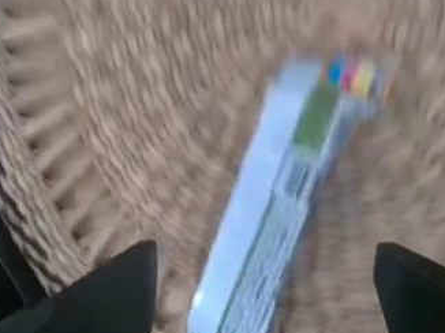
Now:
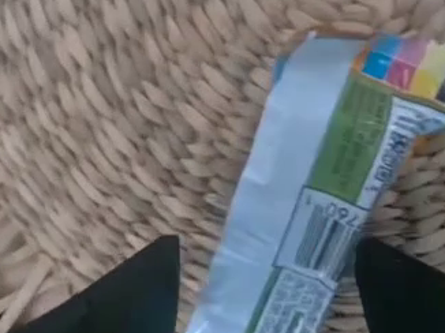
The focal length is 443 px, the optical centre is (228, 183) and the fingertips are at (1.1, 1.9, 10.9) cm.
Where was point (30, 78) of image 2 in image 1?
[124, 84]
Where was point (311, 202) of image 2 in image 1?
[293, 154]
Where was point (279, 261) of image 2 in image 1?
[275, 190]
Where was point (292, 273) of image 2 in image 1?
[283, 200]
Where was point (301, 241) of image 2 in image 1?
[287, 178]
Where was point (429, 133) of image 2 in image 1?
[364, 117]
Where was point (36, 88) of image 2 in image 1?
[127, 90]
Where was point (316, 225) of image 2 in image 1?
[296, 169]
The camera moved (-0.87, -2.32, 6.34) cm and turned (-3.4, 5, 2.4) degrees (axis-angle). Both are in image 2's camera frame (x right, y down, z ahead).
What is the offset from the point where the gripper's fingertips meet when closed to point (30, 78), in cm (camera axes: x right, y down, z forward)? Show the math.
Same point in image 1: (124, 84)
Lens distortion: small
With the camera's turn undone = (124, 84) rotated by (3.4, -5, -2.4) degrees = (75, 59)
Shift in x = 75 − 30 = 45 px
Pixels from centre = 75 − 228 = -153 px
Depth = (focal length × move right − pixels from centre × move ahead) ÷ shift = (443 × (-0.87) − (-153) × 6.34) ÷ 45 = (-385.41 − (-970.02)) ÷ 45 = 584.61 ÷ 45 = 13.0 cm
Right of the camera = (x − centre x) × depth ÷ focal length = (30 − 228) × 13.0 ÷ 443 = -5.8 cm
Down from the camera = (y − centre y) × depth ÷ focal length = (78 − 183) × 13.0 ÷ 443 = -3.1 cm
From the fingertips = (right, down, depth) − fingertips = (-5.8, -3.1, 13.0) − (1.1, 1.9, 10.9) = (-6.9, -5.0, 2.1) cm
Would the fingertips close on that exact spot? no
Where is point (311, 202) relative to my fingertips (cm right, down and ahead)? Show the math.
Same point in image 1: (293, 154)
Lens distortion: small
With the camera's turn undone = (293, 154) rotated by (3.4, -5, -2.4) degrees = (252, 126)
Shift in y = 126 − 202 = -76 px
Pixels from centre = 126 − 183 = -57 px
Depth = (focal length × move down − pixels from centre × move ahead) ÷ shift = (443 × (-2.32) − (-57) × 6.34) ÷ (-76) = (-1027.76 − (-361.38)) ÷ (-76) = -666.38 ÷ (-76) = 8.8 cm
Right of the camera = (x − centre x) × depth ÷ focal length = (311 − 228) × 8.8 ÷ 443 = 1.6 cm
Down from the camera = (y − centre y) × depth ÷ focal length = (202 − 183) × 8.8 ÷ 443 = 0.4 cm
From the fingertips = (right, down, depth) − fingertips = (1.6, 0.4, 8.8) − (1.1, 1.9, 10.9) = (0.5, -1.5, -2.1) cm
Would the fingertips close on that exact spot? no
